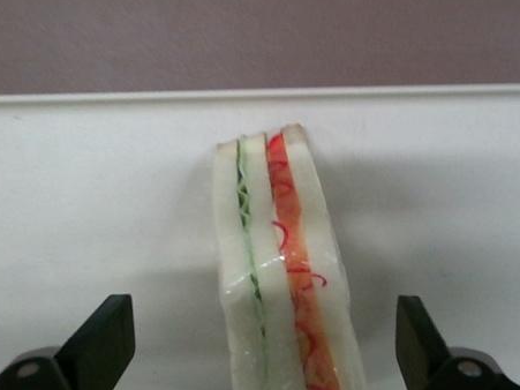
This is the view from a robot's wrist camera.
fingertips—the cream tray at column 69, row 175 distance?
5.3 inches
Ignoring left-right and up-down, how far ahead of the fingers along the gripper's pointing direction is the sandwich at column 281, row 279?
0.5 inches
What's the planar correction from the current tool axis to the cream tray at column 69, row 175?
4.2 inches left and 1.3 inches up
